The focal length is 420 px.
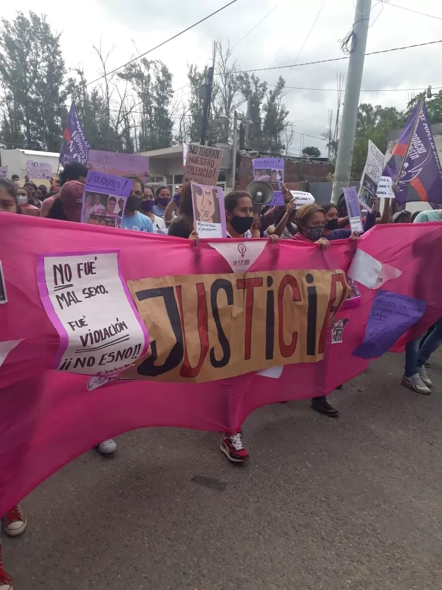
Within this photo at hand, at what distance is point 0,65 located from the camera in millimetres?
38812

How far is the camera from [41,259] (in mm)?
1917

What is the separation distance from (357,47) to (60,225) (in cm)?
780

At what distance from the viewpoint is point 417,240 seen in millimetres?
3838

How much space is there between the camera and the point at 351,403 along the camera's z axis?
3.85 metres

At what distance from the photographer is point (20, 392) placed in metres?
1.90

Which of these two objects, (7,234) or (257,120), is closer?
(7,234)

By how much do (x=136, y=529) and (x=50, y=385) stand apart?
0.90 meters

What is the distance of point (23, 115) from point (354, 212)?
150 feet

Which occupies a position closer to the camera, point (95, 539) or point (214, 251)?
point (95, 539)

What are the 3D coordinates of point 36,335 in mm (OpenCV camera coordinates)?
(-801, 175, 1842)

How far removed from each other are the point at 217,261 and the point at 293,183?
20.9m

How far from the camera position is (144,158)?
17.5 ft

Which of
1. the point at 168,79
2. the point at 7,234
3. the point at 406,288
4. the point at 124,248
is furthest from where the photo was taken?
the point at 168,79

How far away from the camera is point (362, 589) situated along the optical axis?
6.41 ft

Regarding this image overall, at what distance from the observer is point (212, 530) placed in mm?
2254

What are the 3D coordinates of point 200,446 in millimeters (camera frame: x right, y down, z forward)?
(-150, 1090, 3057)

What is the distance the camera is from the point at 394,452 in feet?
10.2

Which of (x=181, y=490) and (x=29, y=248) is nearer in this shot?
(x=29, y=248)

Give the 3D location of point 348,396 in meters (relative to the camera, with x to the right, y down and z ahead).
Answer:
(1.20, 0.96, 4.00)

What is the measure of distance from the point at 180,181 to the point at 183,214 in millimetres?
24975

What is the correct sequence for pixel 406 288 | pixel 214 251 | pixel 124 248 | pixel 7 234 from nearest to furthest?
1. pixel 7 234
2. pixel 124 248
3. pixel 214 251
4. pixel 406 288

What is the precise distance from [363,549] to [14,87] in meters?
48.0
